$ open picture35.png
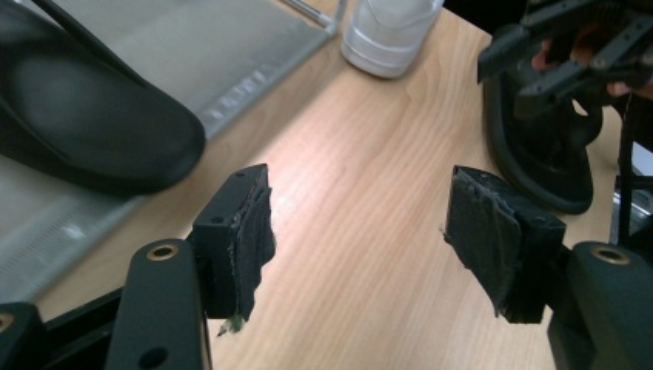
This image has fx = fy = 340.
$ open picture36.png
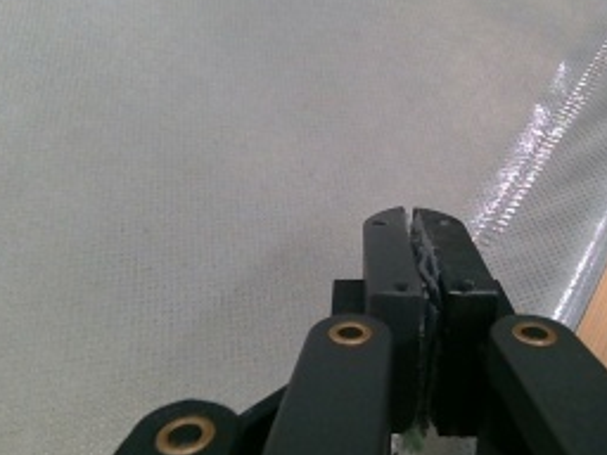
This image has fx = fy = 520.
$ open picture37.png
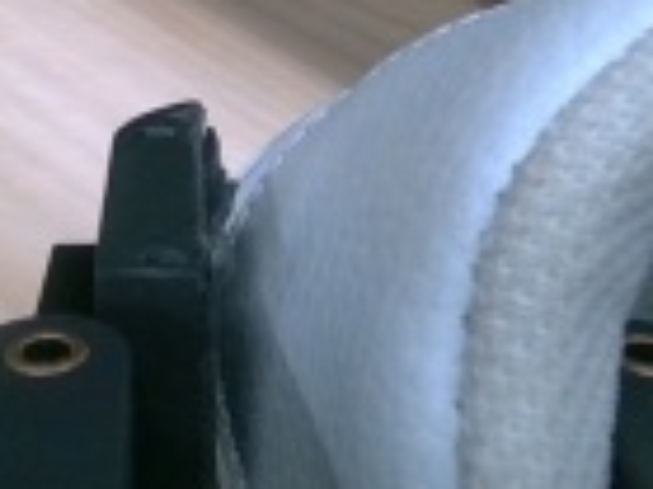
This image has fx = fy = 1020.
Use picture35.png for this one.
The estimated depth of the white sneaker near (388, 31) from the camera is 32.2 cm.
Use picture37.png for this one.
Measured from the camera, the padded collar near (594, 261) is 6.8 cm away.
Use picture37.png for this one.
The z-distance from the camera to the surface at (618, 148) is 6.8 cm.
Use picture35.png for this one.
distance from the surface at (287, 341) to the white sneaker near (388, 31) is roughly 28.5 cm
